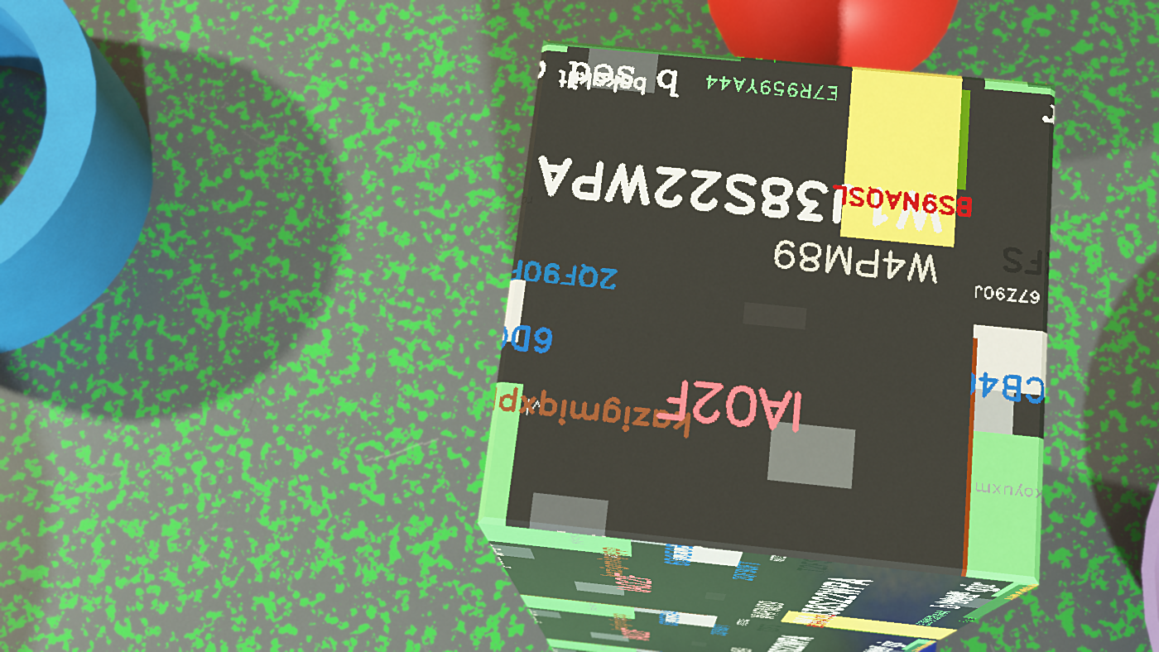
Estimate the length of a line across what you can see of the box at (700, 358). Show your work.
Physical size: about 7.2 cm
Edges: (502, 341), (1045, 389)
Size in the image = sqrt((1045 - 502)^2 + (389 - 341)^2) = 545 px
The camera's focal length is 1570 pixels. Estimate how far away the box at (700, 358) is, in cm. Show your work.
Distance = focal length * physical size / size in the image = 1570 * 7.2 / 545 = 20.7 cm
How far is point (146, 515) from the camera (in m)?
0.41
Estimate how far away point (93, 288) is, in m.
0.42
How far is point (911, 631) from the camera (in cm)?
26.1
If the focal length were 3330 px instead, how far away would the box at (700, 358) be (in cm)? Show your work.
Distance = focal length * physical size / size in the image = 3330 * 7.2 / 545 = 44.0 cm
